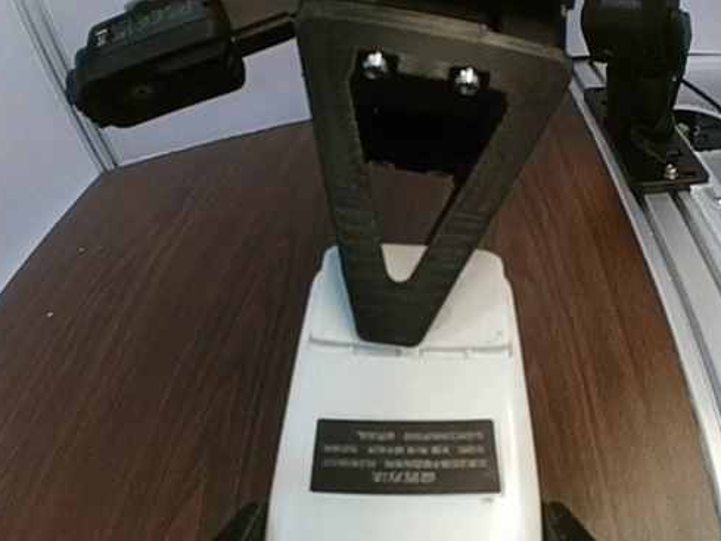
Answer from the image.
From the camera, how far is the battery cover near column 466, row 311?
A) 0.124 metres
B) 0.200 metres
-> A) 0.124 metres
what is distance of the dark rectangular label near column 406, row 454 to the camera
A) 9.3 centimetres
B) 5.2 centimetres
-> A) 9.3 centimetres
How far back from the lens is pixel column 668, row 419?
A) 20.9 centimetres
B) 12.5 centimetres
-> A) 20.9 centimetres
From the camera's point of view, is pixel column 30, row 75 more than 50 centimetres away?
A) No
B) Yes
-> B) Yes
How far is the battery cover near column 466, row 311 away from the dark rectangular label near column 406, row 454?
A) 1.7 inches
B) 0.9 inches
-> A) 1.7 inches
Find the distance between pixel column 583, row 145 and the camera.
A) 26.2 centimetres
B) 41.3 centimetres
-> B) 41.3 centimetres
